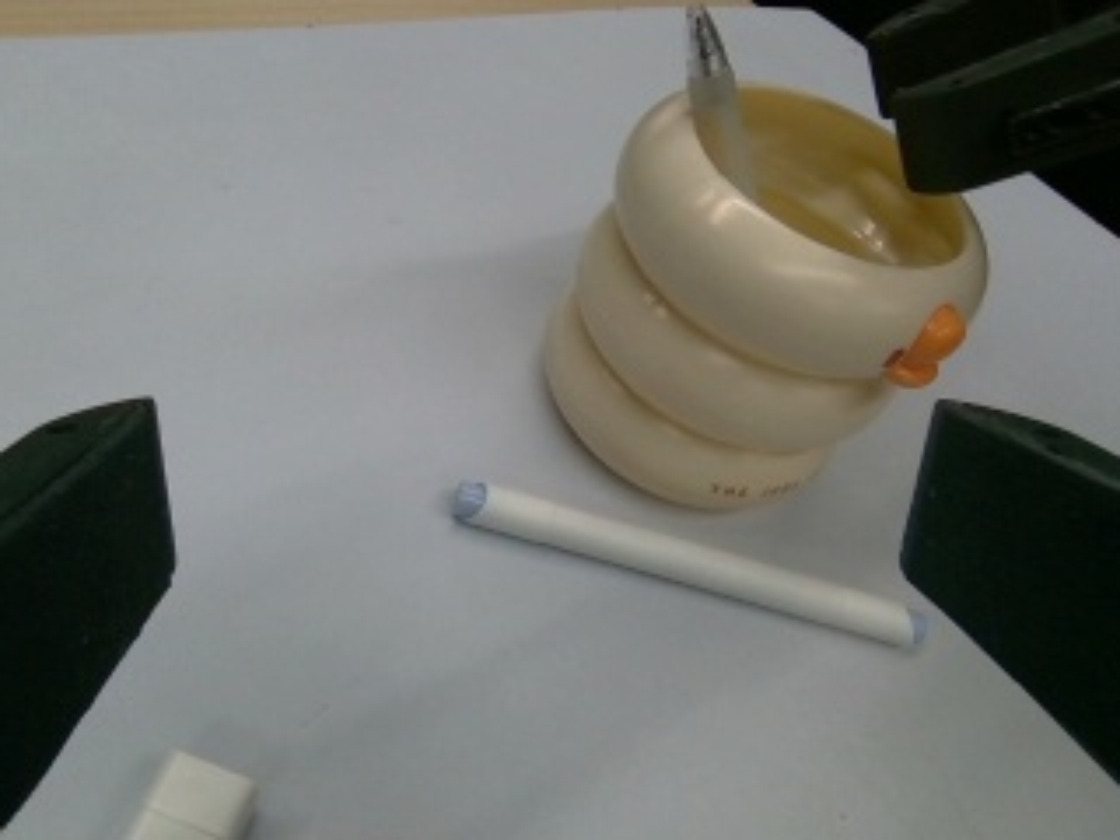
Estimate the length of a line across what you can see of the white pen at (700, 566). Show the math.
Actual span ≈ 14.6 cm
Endpoints: (456, 497), (927, 631)
Apparent span = √((927 - 456)² + (631 - 497)²) = 490 px
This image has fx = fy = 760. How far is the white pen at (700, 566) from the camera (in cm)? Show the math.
Distance = focal length × actual span / apparent span = 760 × 14.6 / 490 = 22.6 cm
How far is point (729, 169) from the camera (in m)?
0.198
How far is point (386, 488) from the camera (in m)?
0.222
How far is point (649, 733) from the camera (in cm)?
19.6
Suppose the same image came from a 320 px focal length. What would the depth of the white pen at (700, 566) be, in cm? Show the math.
Distance = focal length × actual span / apparent span = 320 × 14.6 / 490 = 9.5 cm
